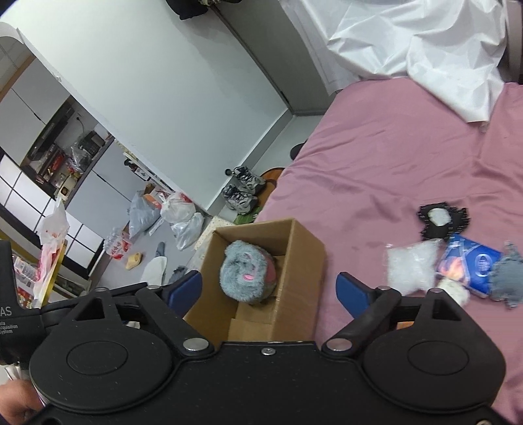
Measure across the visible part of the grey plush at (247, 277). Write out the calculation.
True span ≈ 7.9 cm
Endpoints: (242, 301), (255, 246)
Apparent span = √((255 - 242)² + (301 - 246)²) = 57 px
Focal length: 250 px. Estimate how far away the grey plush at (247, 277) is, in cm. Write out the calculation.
Distance = focal length × true span / apparent span = 250 × 7.9 / 57 = 34.6 cm
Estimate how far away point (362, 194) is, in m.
0.349
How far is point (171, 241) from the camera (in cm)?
157.3
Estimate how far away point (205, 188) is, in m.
1.380
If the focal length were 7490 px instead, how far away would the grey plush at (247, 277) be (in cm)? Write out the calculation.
Distance = focal length × true span / apparent span = 7490 × 7.9 / 57 = 1038.1 cm
